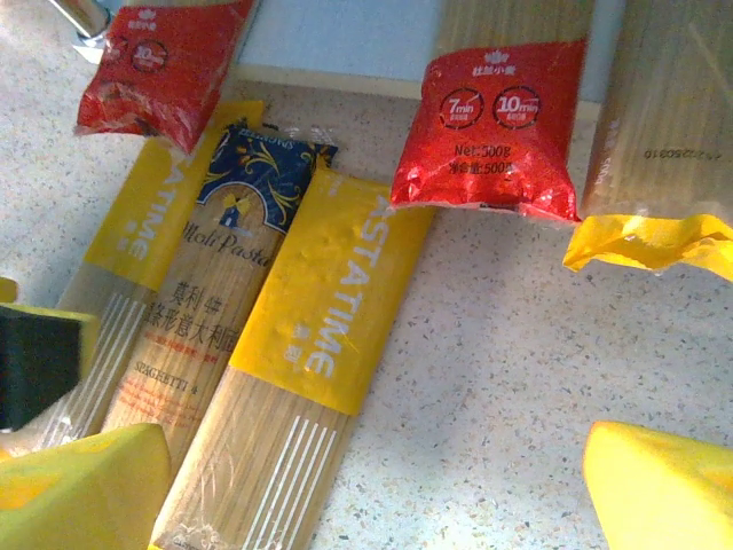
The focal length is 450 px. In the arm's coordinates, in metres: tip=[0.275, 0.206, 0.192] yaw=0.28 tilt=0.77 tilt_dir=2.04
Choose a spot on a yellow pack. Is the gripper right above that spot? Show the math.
Yellow pack: at (316, 331)
Spot straight below the gripper: (429, 426)
Gap right in the image ~ -0.060 m
Gap up in the image ~ 0.054 m
Image right, in the arm's axes = (cos(yaw), sin(yaw)) = (cos(0.28), sin(0.28)) = (0.961, 0.276)
Image up, in the arm's axes = (-sin(yaw), cos(yaw)) = (-0.276, 0.961)
Move = gap right * image right + gap up * image up = -0.060 * (0.961, 0.276) + 0.054 * (-0.276, 0.961) = (-0.073, 0.035) m
Goal = tip + move = (0.275, 0.206) + (-0.073, 0.035) = (0.202, 0.241) m
Distance to move = sqrt((-0.073)**2 + 0.035**2) = 0.081 m
Lined up (within 0.02 m)? 0.081 >= 0.02, so no
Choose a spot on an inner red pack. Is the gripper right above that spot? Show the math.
Inner red pack: at (487, 146)
Spot straight below the gripper: (429, 426)
Gap right in the image ~ 0.038 m
Gap up in the image ~ 0.120 m
Image right, in the arm's axes = (cos(yaw), sin(yaw)) = (cos(0.28), sin(0.28)) = (0.961, 0.276)
Image up, in the arm's axes = (-sin(yaw), cos(yaw)) = (-0.276, 0.961)
Move = gap right * image right + gap up * image up = 0.038 * (0.961, 0.276) + 0.120 * (-0.276, 0.961) = (0.003, 0.126) m
Goal = tip + move = (0.275, 0.206) + (0.003, 0.126) = (0.278, 0.332) m
Distance to move = sqrt(0.003**2 + 0.126**2) = 0.126 m
Lined up (within 0.02 m)? 0.126 >= 0.02, so no
